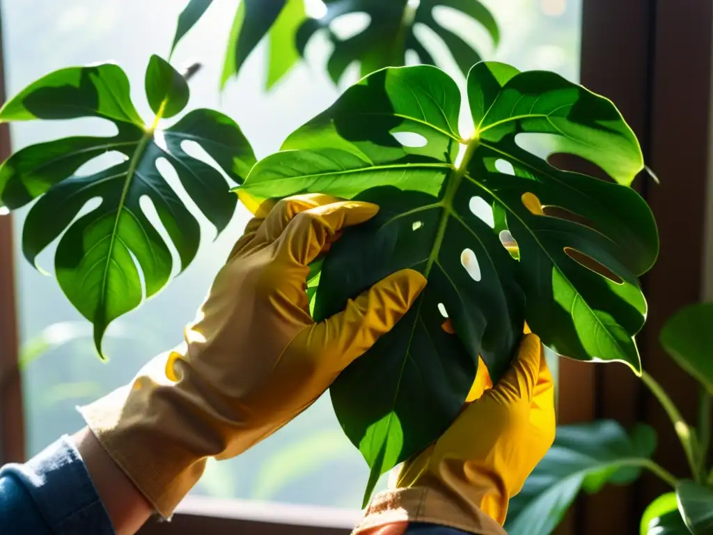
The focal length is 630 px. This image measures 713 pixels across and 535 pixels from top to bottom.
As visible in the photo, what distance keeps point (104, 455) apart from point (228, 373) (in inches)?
7.4

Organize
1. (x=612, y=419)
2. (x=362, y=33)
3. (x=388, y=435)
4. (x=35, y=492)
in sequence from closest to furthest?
(x=388, y=435) < (x=35, y=492) < (x=362, y=33) < (x=612, y=419)

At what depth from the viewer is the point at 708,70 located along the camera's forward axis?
2.77 feet

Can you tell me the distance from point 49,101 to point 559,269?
1.77 ft

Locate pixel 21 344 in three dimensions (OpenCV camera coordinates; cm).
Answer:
(-63, 14, 118)

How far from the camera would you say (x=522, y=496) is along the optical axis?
0.76m

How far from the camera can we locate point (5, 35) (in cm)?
110

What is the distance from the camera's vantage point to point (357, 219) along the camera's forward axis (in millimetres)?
563

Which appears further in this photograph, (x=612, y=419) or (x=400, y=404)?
(x=612, y=419)

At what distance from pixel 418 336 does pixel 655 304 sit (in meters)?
0.54

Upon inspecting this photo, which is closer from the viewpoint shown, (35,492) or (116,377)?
(35,492)

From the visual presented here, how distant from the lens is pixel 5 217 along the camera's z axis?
43.8 inches

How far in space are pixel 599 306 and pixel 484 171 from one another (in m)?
0.16

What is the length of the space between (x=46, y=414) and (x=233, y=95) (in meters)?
0.73

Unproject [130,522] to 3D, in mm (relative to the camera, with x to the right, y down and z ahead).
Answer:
(-234, 264, 653)

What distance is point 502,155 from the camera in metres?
0.57

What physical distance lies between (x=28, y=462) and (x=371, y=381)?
16.2 inches

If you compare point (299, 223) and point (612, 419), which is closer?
point (299, 223)

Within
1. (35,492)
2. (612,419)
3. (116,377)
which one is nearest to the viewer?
(35,492)

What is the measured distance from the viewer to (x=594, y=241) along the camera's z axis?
546 mm

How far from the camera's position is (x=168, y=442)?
62 centimetres

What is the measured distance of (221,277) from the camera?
0.62 metres

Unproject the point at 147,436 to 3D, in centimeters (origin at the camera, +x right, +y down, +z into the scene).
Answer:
(-21, 17, 62)
